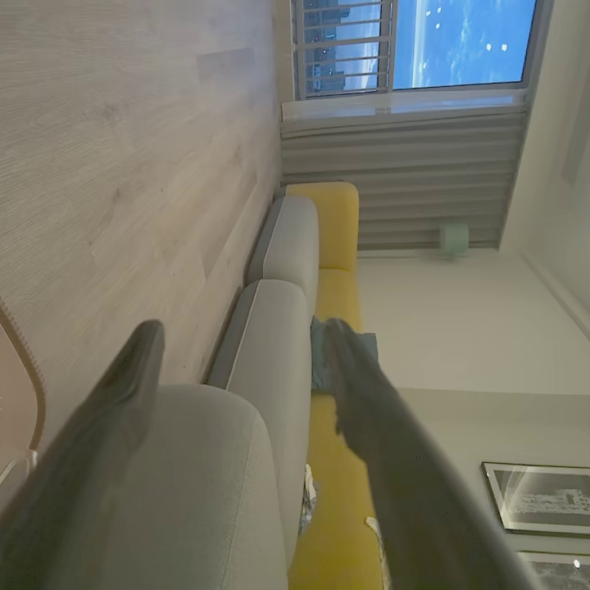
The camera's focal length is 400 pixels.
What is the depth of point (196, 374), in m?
1.400
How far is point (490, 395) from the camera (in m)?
2.366
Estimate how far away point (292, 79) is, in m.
3.511
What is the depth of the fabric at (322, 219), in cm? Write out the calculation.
True size: about 67.4 cm
Edge pixels: (322, 183), (322, 268)
Apparent size = 268 - 183 = 85 px
Distance from the camera = focal length * true size / apparent size = 400 * 67.4 / 85 = 317.2 cm
